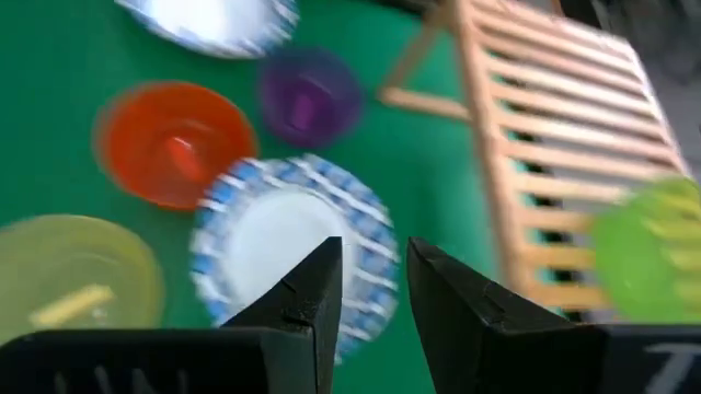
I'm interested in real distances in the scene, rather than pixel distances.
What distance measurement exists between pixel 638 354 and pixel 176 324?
321 mm

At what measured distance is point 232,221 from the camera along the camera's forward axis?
1.040ft

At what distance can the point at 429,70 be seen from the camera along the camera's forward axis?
51.5 cm

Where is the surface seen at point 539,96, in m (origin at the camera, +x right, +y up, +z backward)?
(0.160, 0.084, -0.300)

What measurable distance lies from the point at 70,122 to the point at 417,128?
0.370 metres

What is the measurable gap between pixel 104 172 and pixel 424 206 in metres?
0.327

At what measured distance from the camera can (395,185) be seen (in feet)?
1.387

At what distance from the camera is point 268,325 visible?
0.193 ft

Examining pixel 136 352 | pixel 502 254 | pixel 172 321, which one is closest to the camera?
pixel 136 352

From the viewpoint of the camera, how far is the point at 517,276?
0.227 m

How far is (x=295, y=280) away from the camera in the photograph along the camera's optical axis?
0.252ft

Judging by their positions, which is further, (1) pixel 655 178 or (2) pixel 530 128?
(1) pixel 655 178

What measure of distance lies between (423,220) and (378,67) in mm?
215

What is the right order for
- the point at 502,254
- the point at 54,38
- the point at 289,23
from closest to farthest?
the point at 502,254, the point at 54,38, the point at 289,23

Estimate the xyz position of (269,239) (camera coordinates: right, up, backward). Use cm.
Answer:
(-7.3, -4.0, -33.4)

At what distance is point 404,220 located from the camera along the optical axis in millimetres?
411

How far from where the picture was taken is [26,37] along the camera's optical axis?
1.070 feet

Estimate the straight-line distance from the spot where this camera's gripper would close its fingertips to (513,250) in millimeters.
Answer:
158

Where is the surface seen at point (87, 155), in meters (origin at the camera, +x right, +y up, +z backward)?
(-0.229, 0.035, -0.310)

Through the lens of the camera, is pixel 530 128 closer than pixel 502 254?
No

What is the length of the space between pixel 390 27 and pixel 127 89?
35.3 centimetres

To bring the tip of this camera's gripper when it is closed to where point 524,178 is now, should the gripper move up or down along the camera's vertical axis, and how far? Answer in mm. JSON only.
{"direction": "up", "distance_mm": 31}

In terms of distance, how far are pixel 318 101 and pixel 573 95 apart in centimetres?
26.0

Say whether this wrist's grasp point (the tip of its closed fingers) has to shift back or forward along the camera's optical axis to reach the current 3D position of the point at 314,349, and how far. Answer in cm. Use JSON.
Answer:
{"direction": "back", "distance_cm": 5.3}

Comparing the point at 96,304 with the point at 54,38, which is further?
the point at 54,38

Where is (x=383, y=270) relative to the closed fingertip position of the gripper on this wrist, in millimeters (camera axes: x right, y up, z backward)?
(22, -51, -227)

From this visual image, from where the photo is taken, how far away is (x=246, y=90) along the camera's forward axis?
0.393m
